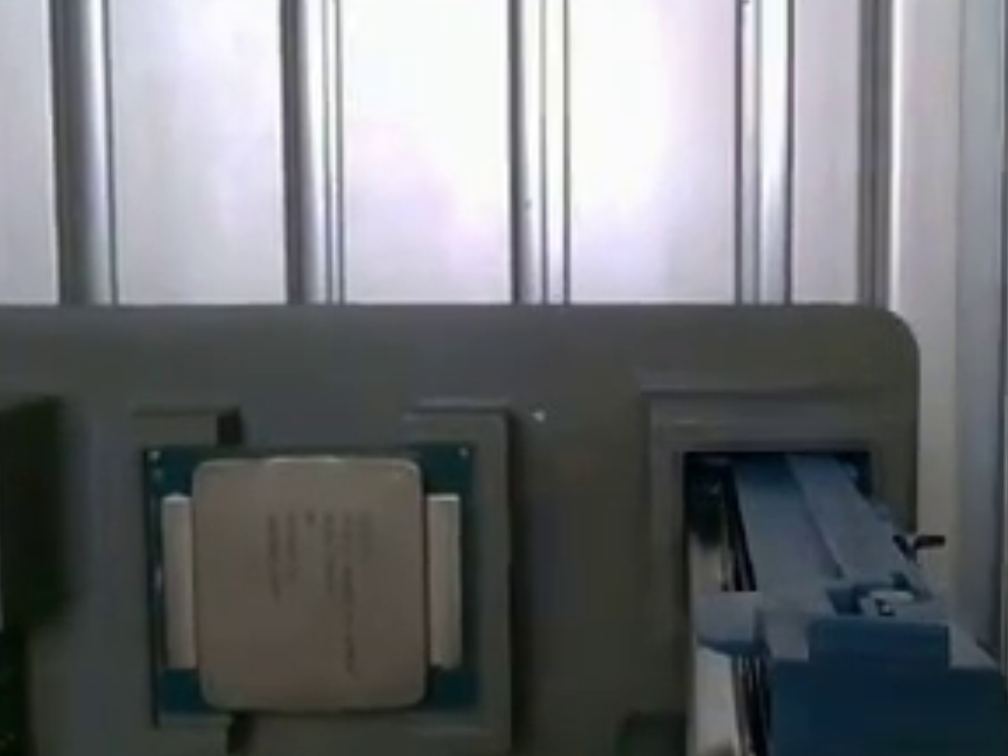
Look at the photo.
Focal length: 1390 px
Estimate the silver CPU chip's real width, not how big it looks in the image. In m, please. 0.037 m.
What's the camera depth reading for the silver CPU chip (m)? 0.224 m.
